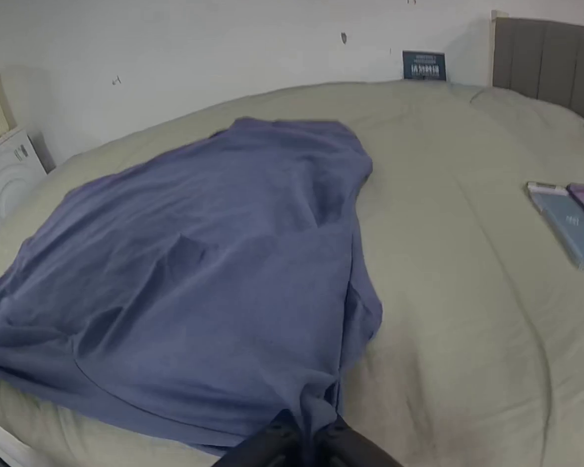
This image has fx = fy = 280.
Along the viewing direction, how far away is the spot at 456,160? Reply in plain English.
The spot at 456,160 lies at roughly 0.322 m from the camera.
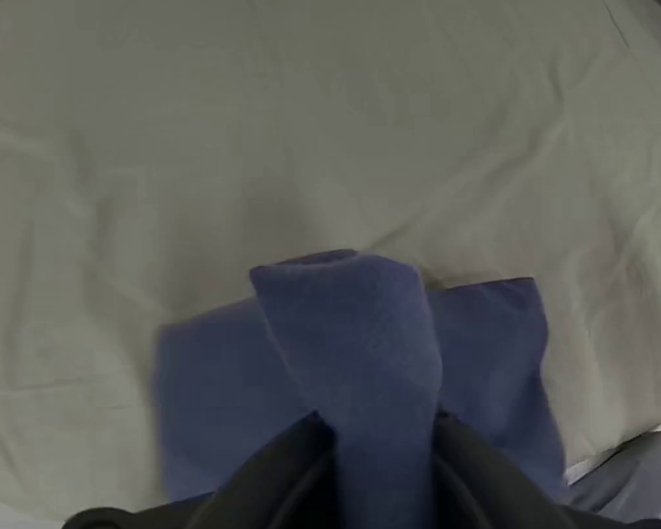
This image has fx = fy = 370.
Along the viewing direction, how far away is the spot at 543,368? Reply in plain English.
The spot at 543,368 lies at roughly 0.235 m from the camera.
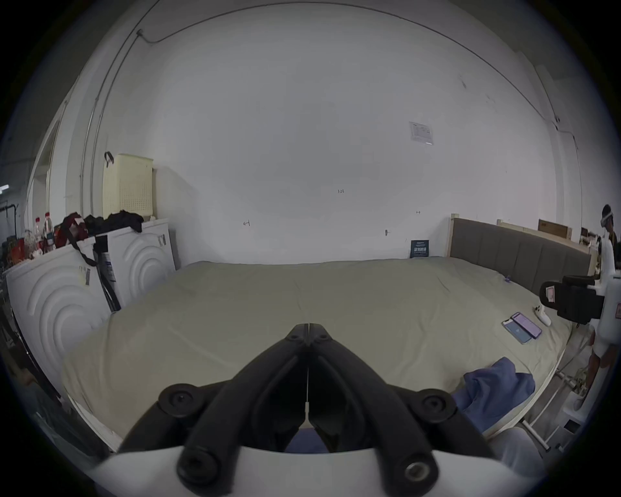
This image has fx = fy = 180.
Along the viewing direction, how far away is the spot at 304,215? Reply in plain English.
The spot at 304,215 lies at roughly 1.179 m from the camera.
